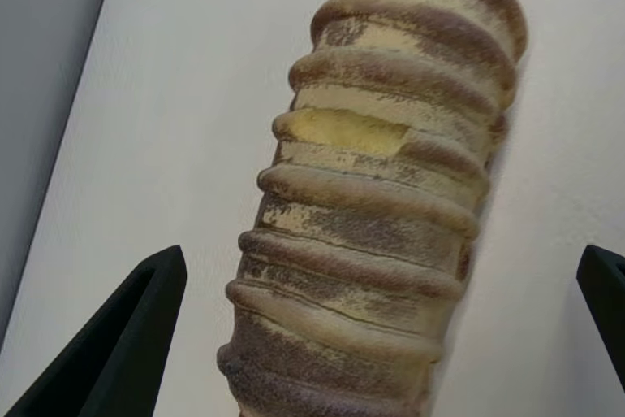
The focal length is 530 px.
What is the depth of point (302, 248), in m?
0.141
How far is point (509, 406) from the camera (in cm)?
16.7
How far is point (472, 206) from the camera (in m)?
0.153
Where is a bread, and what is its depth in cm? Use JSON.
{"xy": [343, 293], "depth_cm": 13.9}
